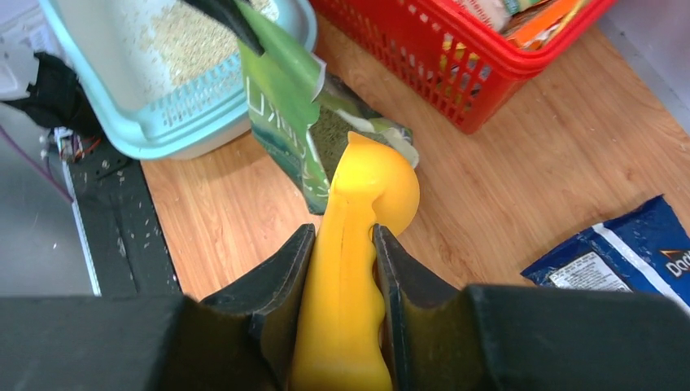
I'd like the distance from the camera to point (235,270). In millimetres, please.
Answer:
About 502 mm.
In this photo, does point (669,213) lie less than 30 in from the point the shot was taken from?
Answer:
Yes
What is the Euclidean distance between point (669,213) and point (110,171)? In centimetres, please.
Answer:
About 76.7 cm.
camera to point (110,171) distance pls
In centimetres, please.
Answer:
Roughly 56.4 cm from the viewpoint.
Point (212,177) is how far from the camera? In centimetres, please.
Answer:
About 54.0 cm.
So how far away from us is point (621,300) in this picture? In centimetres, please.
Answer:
It's 3.4 cm away.
